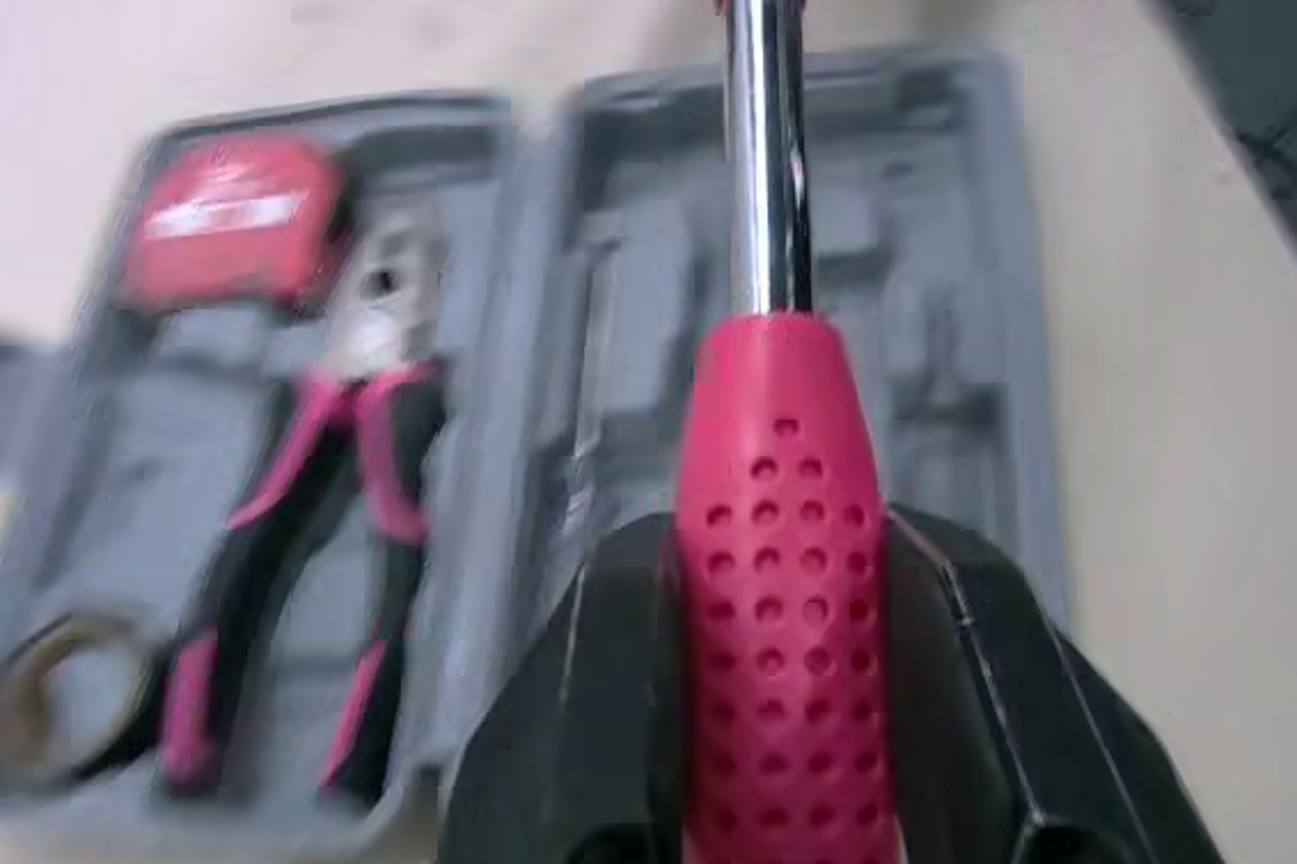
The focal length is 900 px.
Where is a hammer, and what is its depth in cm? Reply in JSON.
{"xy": [777, 736], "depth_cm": 8.1}
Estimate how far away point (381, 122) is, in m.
0.25
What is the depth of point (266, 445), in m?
0.23
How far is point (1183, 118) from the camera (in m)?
0.23
